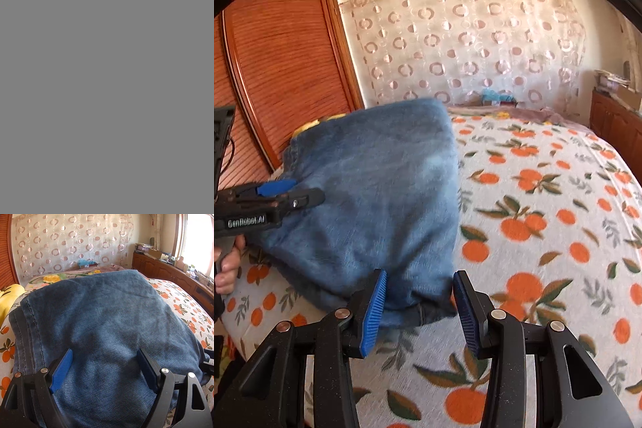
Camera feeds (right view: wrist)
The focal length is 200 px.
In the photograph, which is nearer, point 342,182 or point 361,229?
point 361,229

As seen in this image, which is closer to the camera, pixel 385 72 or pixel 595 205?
pixel 595 205

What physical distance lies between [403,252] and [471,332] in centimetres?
7.7

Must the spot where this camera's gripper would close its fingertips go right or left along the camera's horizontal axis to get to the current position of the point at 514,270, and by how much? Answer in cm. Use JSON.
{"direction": "right", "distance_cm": 7.1}

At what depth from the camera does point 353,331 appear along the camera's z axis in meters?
0.068

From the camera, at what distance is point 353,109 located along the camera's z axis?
44.21 inches

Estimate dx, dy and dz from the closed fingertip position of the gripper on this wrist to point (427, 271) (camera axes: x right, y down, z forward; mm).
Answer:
(4, -6, 1)

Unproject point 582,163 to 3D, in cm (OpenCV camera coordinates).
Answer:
(22.7, -7.7, 22.9)

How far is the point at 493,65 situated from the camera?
55.53 inches

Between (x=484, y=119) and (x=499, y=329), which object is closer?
(x=499, y=329)

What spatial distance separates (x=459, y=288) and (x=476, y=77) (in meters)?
1.984

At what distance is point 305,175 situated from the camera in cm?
23.7

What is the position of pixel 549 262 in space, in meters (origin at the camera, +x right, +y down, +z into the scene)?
(0.099, 0.038, 0.142)

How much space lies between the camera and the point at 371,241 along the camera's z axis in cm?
14.9

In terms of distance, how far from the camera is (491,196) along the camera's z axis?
0.204m

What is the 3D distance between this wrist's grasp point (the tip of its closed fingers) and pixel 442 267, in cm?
1.7

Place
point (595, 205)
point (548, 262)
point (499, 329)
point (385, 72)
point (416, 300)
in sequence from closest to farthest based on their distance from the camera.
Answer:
point (499, 329), point (416, 300), point (548, 262), point (595, 205), point (385, 72)

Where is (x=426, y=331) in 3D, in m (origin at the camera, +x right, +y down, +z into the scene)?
(0.000, 0.076, 0.117)

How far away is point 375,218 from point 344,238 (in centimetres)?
3.0

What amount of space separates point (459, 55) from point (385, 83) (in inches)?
31.15

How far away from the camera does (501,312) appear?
0.251ft

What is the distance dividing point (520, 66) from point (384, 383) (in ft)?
6.834

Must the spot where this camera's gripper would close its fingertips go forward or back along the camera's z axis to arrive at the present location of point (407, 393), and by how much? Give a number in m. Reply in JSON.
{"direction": "back", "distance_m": 0.040}

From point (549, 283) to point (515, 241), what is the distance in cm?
4.6

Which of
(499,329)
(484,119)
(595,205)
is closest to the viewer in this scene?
(499,329)

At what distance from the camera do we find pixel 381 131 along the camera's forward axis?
244 millimetres

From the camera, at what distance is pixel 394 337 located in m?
0.116
